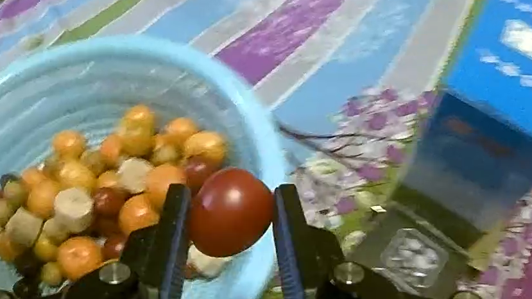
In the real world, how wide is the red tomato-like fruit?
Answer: 23 mm
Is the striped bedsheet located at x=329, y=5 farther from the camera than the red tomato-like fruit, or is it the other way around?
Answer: The striped bedsheet
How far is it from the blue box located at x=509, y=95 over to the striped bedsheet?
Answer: 390 mm
